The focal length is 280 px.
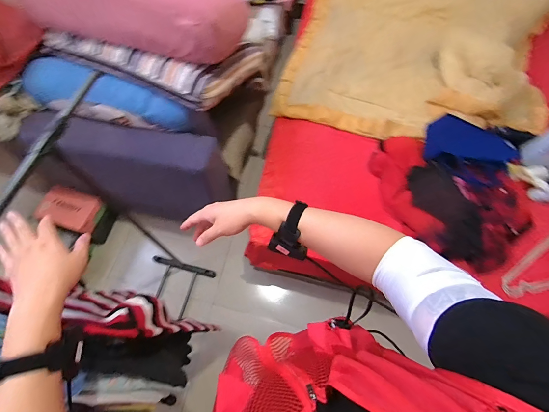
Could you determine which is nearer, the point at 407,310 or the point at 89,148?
the point at 407,310

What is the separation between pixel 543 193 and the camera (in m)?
1.382

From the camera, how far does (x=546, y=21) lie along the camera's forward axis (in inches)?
67.24

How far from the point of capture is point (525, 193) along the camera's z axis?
137.4cm

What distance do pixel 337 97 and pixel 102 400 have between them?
1.496m

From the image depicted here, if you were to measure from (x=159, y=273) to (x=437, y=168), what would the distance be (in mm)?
1614

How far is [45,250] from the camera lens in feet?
1.298

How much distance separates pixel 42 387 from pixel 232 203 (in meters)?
0.340

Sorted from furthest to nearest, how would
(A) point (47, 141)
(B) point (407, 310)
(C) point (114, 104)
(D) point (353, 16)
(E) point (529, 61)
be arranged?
(E) point (529, 61)
(D) point (353, 16)
(C) point (114, 104)
(A) point (47, 141)
(B) point (407, 310)

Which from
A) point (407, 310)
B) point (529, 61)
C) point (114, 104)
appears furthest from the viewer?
point (529, 61)

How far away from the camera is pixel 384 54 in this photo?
5.261 ft

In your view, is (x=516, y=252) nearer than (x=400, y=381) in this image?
No

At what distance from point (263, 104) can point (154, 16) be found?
1054 millimetres

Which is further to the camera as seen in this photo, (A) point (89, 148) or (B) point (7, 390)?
(A) point (89, 148)

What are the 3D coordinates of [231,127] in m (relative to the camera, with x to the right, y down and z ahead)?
(-0.275, -0.492, 1.729)

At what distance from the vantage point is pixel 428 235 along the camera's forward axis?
3.950 ft

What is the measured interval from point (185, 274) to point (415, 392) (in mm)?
1382

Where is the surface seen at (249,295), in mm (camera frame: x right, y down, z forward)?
(-144, 492, 1570)

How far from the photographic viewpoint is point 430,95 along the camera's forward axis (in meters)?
1.588

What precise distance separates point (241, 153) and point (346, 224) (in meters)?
1.297

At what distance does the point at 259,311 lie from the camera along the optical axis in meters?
1.568

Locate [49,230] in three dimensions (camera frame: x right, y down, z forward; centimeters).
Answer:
(-36.1, 3.8, 42.6)

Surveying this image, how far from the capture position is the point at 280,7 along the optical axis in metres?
1.857
